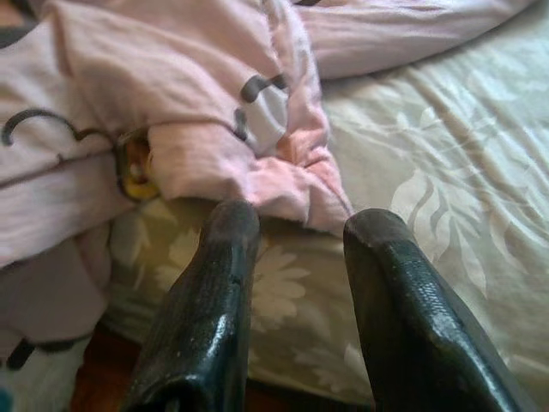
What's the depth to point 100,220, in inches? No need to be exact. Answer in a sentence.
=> Point 100,220 sits 9 in from the camera.
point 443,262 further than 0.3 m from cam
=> no
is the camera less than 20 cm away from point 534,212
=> no
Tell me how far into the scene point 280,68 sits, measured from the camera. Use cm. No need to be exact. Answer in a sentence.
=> From where the picture was taken, point 280,68 is about 25 cm away.
